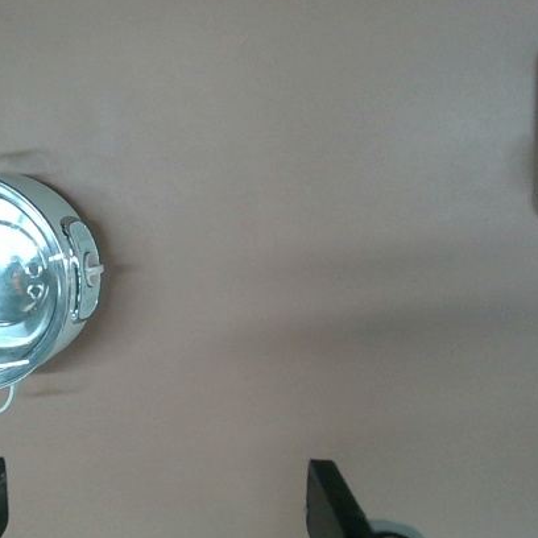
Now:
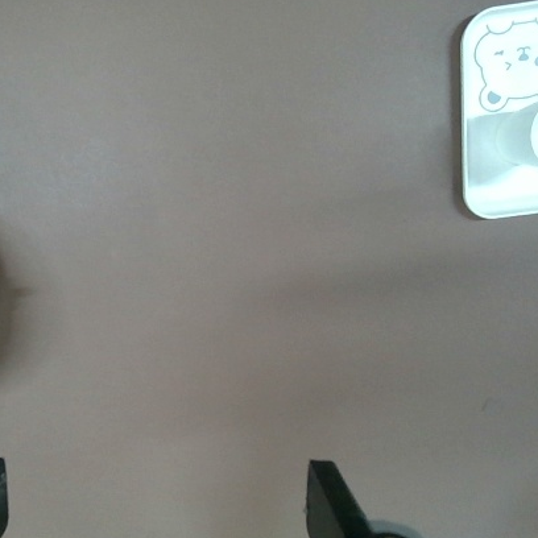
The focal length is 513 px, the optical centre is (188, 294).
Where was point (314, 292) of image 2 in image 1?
[398, 282]
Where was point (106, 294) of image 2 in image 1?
[203, 275]
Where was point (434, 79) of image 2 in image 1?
[521, 92]
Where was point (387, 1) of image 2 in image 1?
[481, 20]
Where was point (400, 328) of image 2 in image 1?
[477, 321]
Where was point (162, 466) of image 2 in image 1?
[242, 444]
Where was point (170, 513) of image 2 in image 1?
[245, 492]
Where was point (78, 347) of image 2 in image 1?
[172, 324]
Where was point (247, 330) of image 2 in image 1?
[333, 315]
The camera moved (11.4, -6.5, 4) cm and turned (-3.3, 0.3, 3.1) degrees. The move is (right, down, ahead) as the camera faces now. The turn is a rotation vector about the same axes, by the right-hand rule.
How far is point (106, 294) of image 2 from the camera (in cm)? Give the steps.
Match in image 1: (203, 275)
Lens distortion: small
Without the rotation = (203, 275) rotated by (3.3, -0.3, -3.1) degrees = (199, 245)
Parallax in x = 199 - 106 = 93 px
Pixels from centre = 199 - 188 = 11 px
Depth = (focal length · move right - pixels from centre · move ahead) / parallax = (513 · 11.4 - 11 · 4) / 93 = (5848.2 - 44) / 93 = 5804.2 / 93 = 62.4 cm
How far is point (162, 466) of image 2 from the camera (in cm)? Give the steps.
Match in image 1: (242, 444)
Lens distortion: small
Without the rotation = (242, 444) rotated by (3.3, -0.3, -3.1) degrees = (246, 409)
Parallax in x = 246 - 162 = 84 px
Pixels from centre = 246 - 188 = 58 px
Depth = (focal length · move right - pixels from centre · move ahead) / parallax = (513 · 11.4 - 58 · 4) / 84 = (5848.2 - 232) / 84 = 5616.2 / 84 = 66.9 cm
